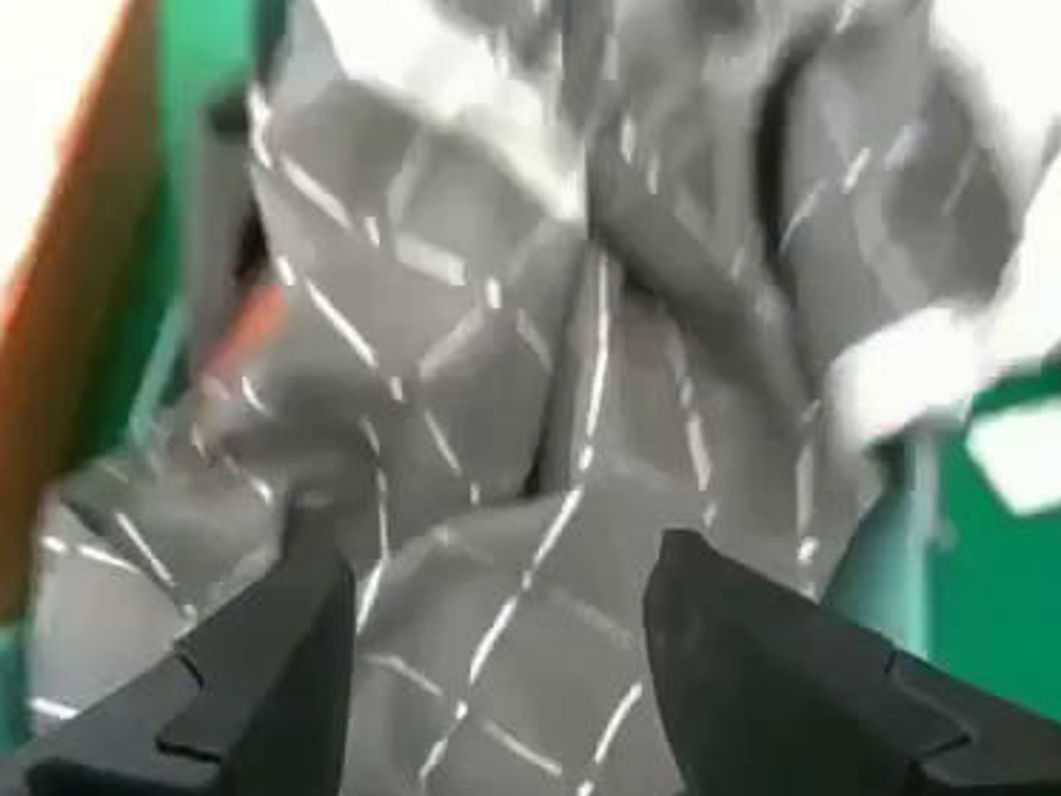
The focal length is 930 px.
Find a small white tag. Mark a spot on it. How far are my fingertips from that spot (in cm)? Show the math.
Where the fingertips would meet: pixel (496, 581), depth ≈ 11.0 cm
Small white tag: pixel (1039, 449), depth ≈ 34.8 cm
Ahead = object depth − fingertip depth = 34.8 − 11.0 = 23.8 cm
Right of the fingertips ≈ 22.9 cm
Down from the fingertips ≈ -0.8 cm
Total distance = √(ahead² + right² + down²) = √(23.8² + 22.9² + (-0.8)²) = 33.0 cm
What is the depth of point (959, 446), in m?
0.346
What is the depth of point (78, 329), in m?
0.283
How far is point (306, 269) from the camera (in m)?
0.204
